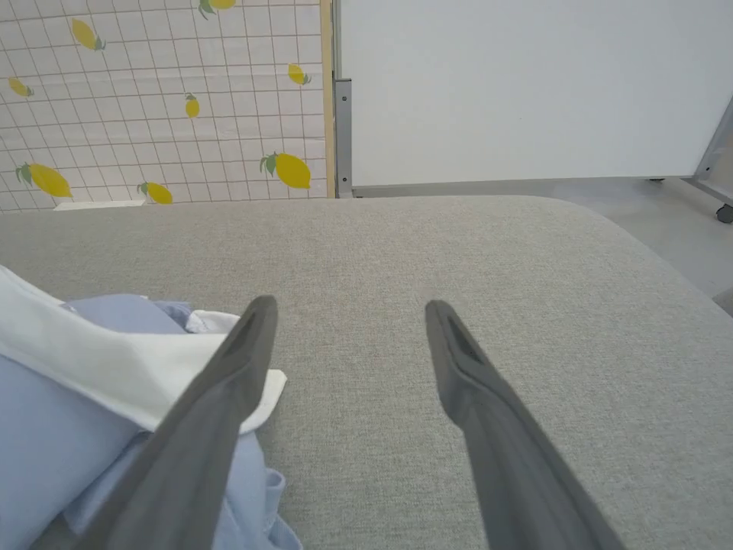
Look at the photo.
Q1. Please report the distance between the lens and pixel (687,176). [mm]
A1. 1273 mm

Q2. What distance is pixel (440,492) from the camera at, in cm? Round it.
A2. 18 cm

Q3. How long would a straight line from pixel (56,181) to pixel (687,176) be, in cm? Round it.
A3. 185 cm

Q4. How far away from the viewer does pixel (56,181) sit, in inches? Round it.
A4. 33 in

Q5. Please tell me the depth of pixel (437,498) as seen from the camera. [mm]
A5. 177 mm

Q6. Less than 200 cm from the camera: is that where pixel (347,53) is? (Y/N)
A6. Y

